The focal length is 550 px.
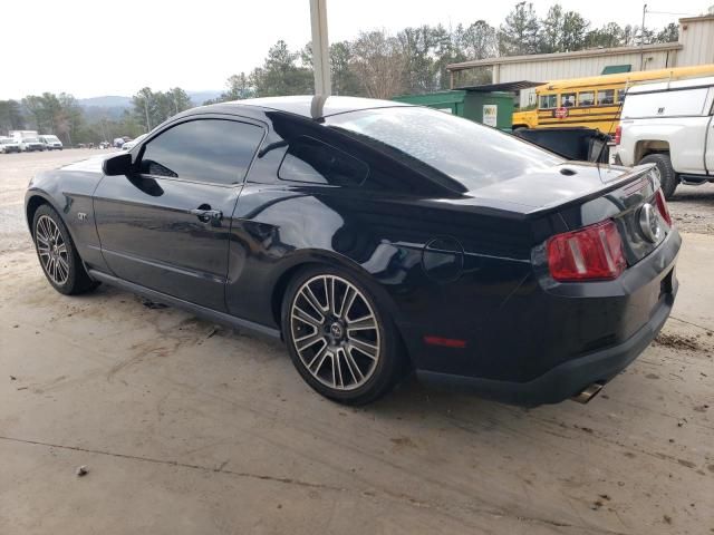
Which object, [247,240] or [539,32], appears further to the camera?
[539,32]

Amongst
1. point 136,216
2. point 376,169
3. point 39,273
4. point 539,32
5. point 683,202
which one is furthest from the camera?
point 539,32

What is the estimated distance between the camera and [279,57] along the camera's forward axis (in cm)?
1433

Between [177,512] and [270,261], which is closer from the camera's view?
[177,512]

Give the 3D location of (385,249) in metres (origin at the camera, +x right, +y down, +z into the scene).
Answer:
(0.12, -0.08, 2.29)

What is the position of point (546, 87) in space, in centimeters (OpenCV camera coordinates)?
(622, -593, 1805)

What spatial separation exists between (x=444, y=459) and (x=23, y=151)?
57642mm

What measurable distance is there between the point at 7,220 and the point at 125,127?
42482mm

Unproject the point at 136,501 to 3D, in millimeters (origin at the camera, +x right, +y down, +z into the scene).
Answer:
(-857, 909, 2135)

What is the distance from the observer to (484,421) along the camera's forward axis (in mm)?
2572

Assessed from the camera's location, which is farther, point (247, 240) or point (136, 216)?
point (136, 216)

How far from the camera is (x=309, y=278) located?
260 centimetres

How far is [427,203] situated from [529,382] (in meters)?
0.81

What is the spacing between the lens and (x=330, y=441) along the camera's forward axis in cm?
246

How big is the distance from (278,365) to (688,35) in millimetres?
30432

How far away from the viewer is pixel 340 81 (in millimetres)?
13812

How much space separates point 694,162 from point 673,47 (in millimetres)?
22892

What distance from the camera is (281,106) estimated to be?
298cm

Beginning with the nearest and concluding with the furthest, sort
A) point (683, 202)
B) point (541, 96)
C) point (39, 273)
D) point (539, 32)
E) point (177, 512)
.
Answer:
point (177, 512), point (39, 273), point (683, 202), point (541, 96), point (539, 32)

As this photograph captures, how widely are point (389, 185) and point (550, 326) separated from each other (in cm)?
89

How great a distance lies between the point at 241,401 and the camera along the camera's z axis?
111 inches

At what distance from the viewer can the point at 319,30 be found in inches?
240

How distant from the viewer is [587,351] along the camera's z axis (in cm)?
207
